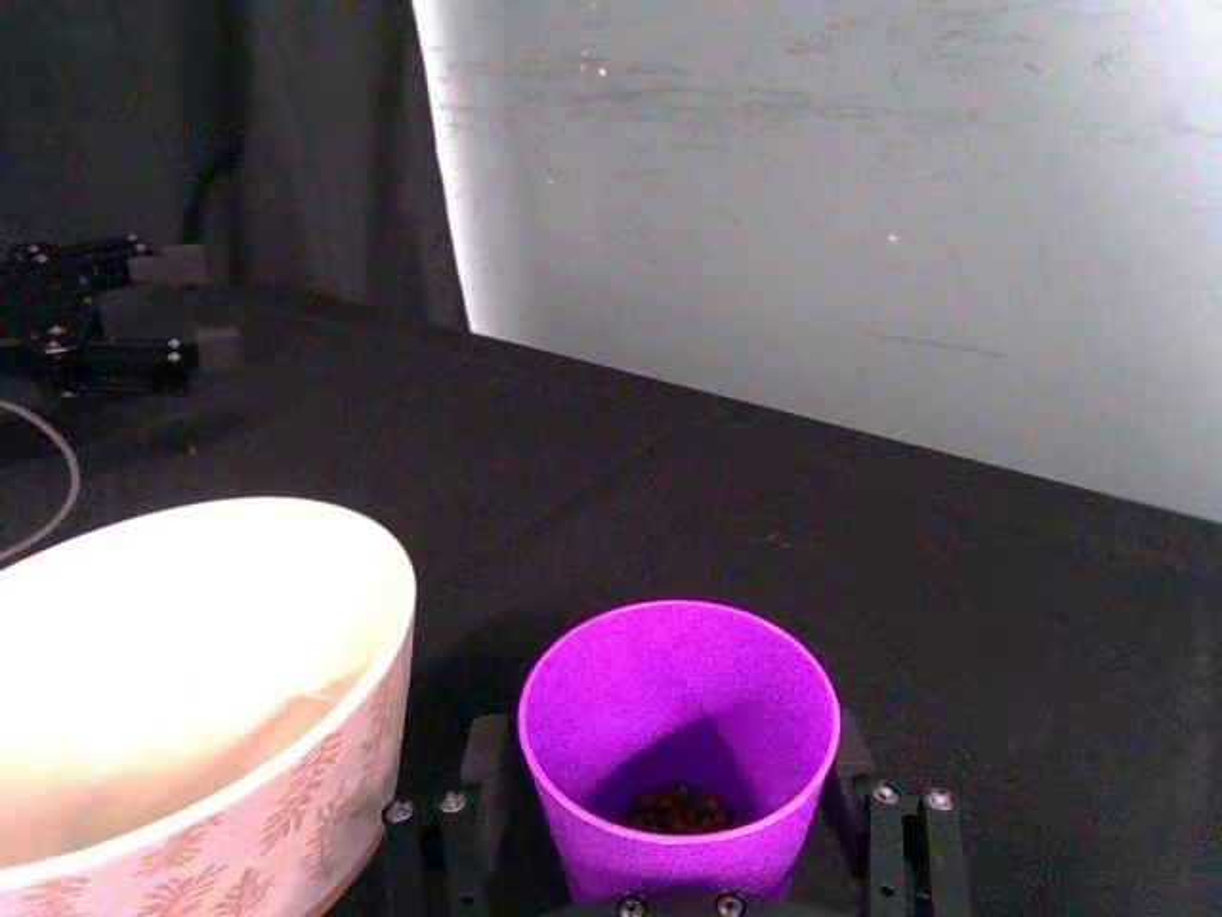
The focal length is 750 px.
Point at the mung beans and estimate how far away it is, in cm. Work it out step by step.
Position in the image: (678, 809)
Endpoints: (634, 810), (728, 810)
Size in the image = 728 - 634 = 94 px
Actual size ≈ 2.1 cm
Depth = focal length · actual size / size in the image = 750 · 2.1 / 94 = 16.8 cm
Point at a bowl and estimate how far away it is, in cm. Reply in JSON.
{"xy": [209, 650], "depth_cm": 25.1}
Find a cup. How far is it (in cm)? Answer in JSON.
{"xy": [678, 736], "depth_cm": 17.0}
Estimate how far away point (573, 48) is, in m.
0.792
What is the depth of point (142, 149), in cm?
73.4
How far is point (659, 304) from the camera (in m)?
0.858
